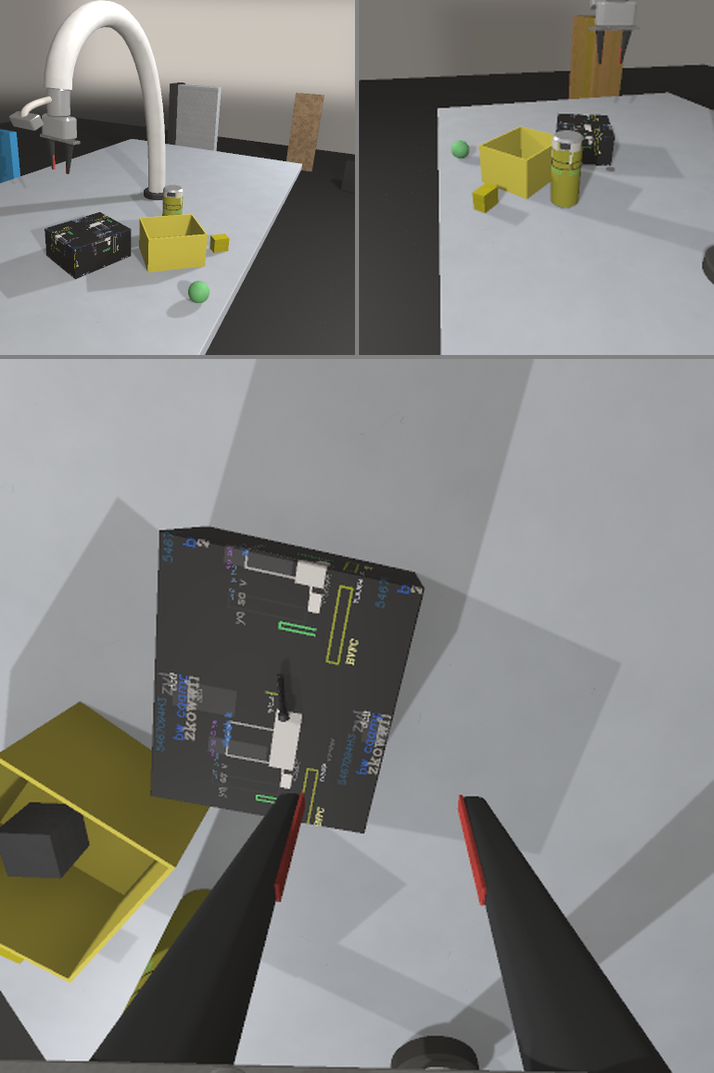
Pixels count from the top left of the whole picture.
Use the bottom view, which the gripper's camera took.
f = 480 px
Input: For the bin located at [104, 870] and the block located at [41, 840], whose distance to the camera is larger?
Output: the bin
Input: What is the depth value of the box located at [240, 657] (millimetres)? No need to be exact.
Output: roughly 256 mm
Input: Need depth of the bolt located at [281, 700] from the camera. [millimetres] No need to be exact.
Output: roughly 260 mm
